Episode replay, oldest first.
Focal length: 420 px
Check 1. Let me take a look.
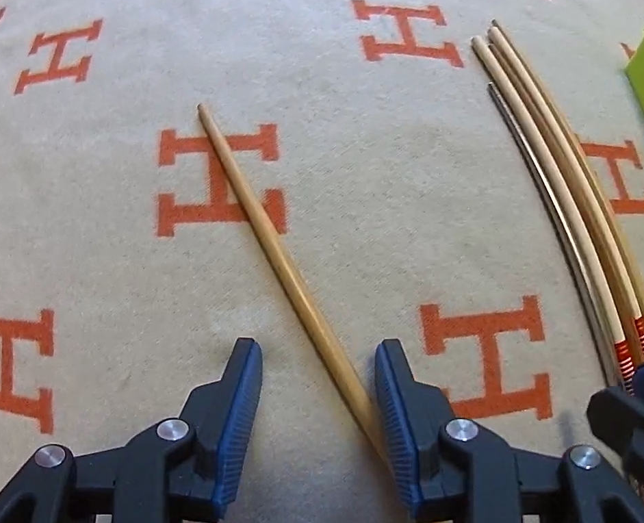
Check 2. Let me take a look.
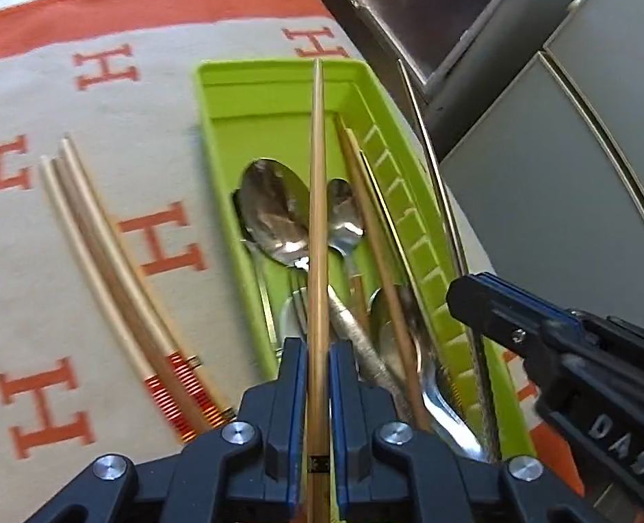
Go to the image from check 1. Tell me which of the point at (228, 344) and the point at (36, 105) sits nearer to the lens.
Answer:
The point at (228, 344)
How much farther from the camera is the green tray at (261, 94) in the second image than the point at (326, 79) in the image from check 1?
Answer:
0.094 meters
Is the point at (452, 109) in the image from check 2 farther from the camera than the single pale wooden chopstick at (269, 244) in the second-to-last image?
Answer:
Yes
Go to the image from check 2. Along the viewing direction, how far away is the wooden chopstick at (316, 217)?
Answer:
0.141 meters
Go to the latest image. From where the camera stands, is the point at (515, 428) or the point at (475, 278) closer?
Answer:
The point at (475, 278)
